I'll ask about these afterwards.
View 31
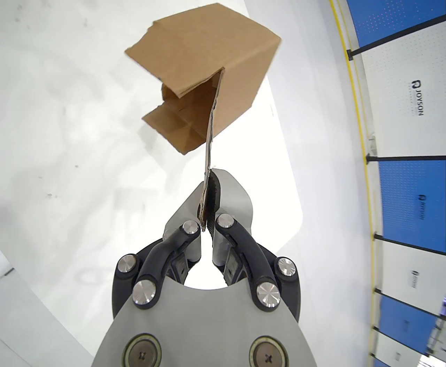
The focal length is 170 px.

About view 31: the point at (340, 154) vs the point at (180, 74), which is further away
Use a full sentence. Between the point at (180, 74) and the point at (340, 154), the one that lies farther from the camera is the point at (340, 154).
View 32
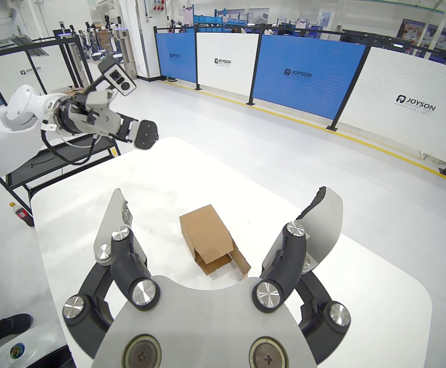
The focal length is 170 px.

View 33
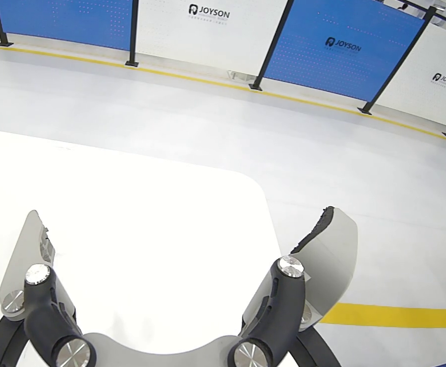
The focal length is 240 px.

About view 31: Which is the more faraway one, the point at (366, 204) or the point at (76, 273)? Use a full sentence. Comparing the point at (366, 204) with the point at (76, 273), the object at greater depth is the point at (366, 204).
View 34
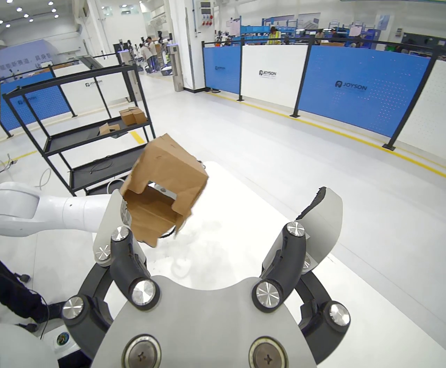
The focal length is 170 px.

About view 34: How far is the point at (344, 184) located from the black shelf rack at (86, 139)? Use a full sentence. The distance from the point at (344, 184) to the black shelf rack at (86, 139) is 217.7cm.
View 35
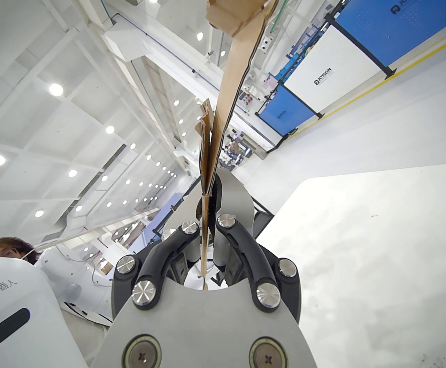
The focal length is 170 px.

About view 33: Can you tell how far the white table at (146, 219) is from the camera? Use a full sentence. From the lens, the white table at (146, 219) is about 33.0cm away.
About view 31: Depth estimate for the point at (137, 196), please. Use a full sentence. Measured from the camera, the point at (137, 196) is 30.1cm away.
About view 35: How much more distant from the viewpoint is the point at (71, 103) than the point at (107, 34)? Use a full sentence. From the camera, the point at (71, 103) is more distant than the point at (107, 34) by 66.2cm.
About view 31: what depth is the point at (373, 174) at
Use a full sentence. Relative to the camera, the point at (373, 174) sits at a depth of 223.5cm.
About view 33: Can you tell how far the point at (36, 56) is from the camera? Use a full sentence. The estimated depth of the point at (36, 56) from the camera is 199.7cm.
